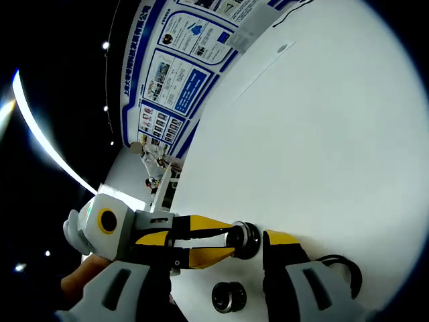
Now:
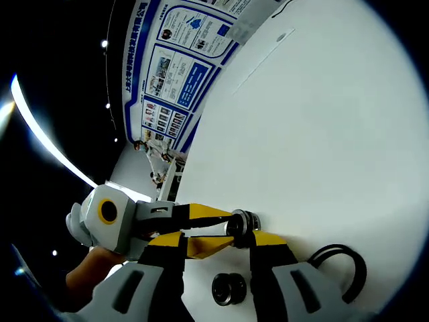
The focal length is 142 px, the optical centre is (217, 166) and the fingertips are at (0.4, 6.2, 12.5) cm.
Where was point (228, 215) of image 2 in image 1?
[229, 227]
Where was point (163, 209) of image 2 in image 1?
[163, 220]
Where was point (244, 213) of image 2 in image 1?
[244, 225]
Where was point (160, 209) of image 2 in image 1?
[160, 220]
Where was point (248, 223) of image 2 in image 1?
[249, 234]
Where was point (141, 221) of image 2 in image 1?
[140, 230]
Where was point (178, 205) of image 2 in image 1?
[178, 216]
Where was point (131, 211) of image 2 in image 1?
[130, 221]
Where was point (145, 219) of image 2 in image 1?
[144, 228]
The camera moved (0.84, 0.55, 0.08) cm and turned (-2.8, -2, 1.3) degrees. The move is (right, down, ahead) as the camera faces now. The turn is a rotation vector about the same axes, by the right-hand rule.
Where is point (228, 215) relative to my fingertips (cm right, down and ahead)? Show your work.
In image 1: (229, 227)
Lens distortion: small
Corrected for the turn = (229, 227) rotated by (2.8, 2, -1.3) degrees = (235, 219)
Parallax in x = 235 − 228 = 7 px, too small to triangulate
Depth ≈ 14.5 cm
Right of the camera ≈ 1.2 cm
Down from the camera ≈ 5.3 cm
Offset = (right, down, depth) − fingertips = (1.2, 5.3, 14.5) − (0.4, 6.2, 12.5) = (0.8, -0.9, 2.0) cm
Would closing now pinch that exact spot? no
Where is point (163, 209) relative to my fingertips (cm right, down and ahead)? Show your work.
In image 1: (163, 220)
Lens distortion: small
Corrected for the turn = (163, 220) rotated by (2.8, 2, -1.3) degrees = (171, 213)
Parallax in x = 171 − 163 = 8 px, too small to triangulate
Depth ≈ 16.2 cm
Right of the camera ≈ -6.6 cm
Down from the camera ≈ 5.4 cm
Offset = (right, down, depth) − fingertips = (-6.6, 5.4, 16.2) − (0.4, 6.2, 12.5) = (-7.0, -0.8, 3.7) cm
Would closing now pinch that exact spot? no
